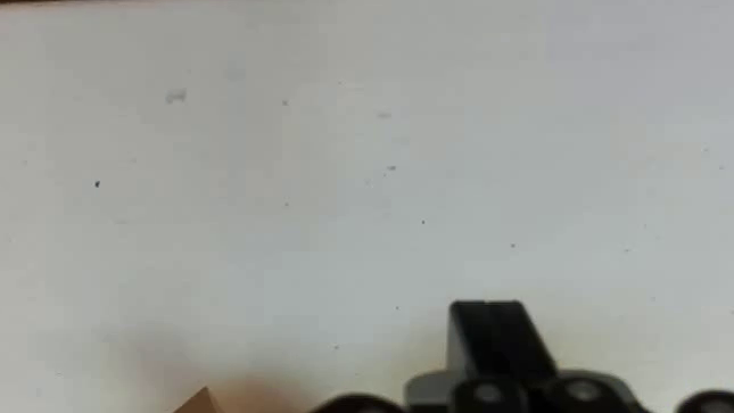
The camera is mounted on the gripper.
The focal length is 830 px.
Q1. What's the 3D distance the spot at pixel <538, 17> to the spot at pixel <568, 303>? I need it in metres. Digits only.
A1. 0.095

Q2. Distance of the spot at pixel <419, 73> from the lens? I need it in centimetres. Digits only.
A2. 27.4

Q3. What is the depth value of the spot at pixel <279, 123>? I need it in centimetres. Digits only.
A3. 27.0

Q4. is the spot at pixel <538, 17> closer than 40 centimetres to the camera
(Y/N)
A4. Y

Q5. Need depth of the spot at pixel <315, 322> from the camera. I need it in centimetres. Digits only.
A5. 27.2

